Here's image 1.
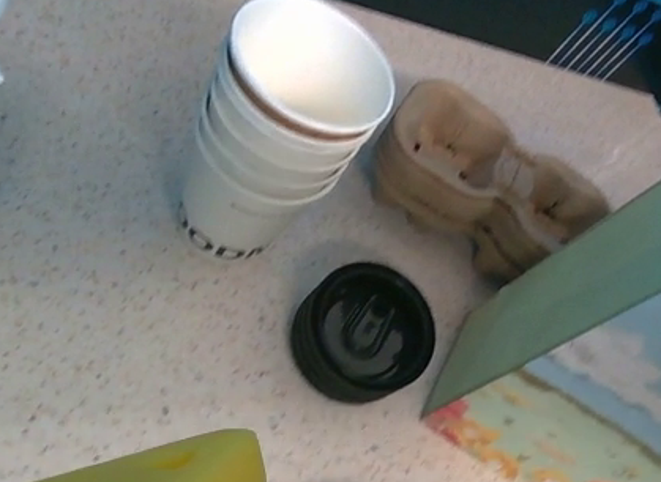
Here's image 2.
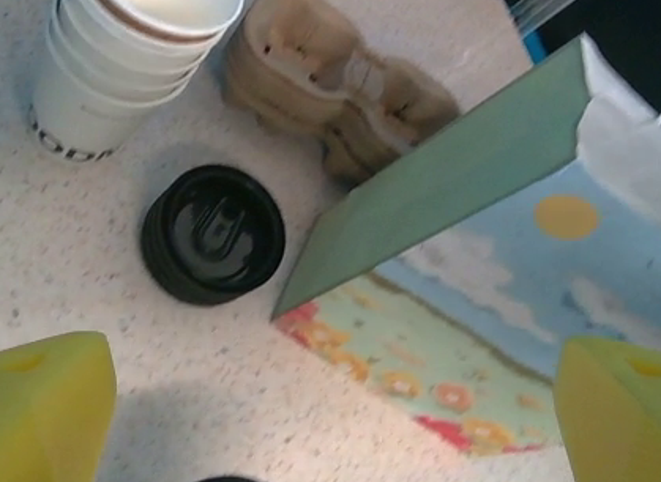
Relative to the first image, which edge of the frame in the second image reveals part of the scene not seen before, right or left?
Right
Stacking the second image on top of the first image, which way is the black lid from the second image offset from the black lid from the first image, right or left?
Left
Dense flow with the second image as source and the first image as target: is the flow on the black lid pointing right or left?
Right
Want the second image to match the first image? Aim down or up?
Up
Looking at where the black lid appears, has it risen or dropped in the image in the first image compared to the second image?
Dropped
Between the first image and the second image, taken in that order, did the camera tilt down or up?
Down
